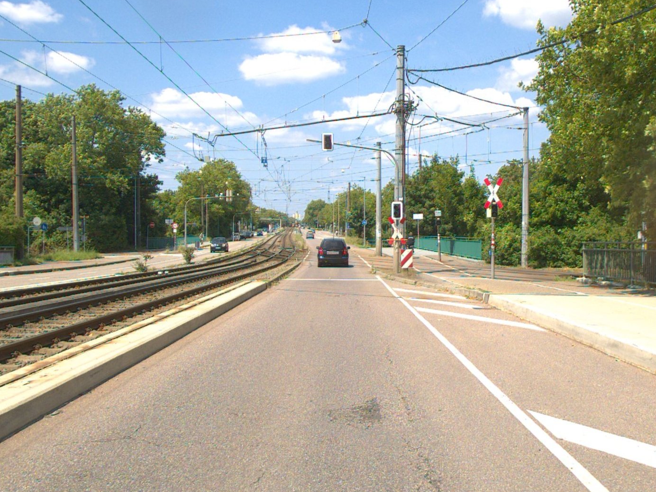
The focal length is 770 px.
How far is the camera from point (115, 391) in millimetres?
7953

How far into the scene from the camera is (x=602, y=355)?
34.9 ft

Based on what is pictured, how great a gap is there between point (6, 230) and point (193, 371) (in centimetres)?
4537

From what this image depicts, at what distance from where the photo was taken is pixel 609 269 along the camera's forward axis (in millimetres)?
24185

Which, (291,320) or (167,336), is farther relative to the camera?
(291,320)

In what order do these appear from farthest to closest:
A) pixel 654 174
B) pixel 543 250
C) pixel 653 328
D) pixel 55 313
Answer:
pixel 543 250 > pixel 654 174 > pixel 55 313 > pixel 653 328

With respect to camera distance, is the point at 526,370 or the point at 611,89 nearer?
the point at 526,370

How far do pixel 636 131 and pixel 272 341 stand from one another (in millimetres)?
11520

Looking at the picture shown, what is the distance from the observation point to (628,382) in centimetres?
858

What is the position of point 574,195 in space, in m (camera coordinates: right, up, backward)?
(13.46, 2.63, -41.15)

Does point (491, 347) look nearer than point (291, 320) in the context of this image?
Yes

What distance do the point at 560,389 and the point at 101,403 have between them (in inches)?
185

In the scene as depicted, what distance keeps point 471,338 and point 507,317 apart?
150 inches

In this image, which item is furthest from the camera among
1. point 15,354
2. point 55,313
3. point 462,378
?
point 55,313

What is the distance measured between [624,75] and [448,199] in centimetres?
3855

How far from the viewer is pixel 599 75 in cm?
1761

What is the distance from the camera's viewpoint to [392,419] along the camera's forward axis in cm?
688

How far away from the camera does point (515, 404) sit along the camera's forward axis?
733 centimetres

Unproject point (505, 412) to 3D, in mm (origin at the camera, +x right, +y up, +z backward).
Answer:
(1634, -1465, -6995)

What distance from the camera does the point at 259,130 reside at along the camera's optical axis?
42145mm

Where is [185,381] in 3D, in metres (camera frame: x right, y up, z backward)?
(-1.58, -1.43, -8.58)

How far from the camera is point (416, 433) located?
20.4 feet

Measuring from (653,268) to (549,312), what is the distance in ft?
25.4
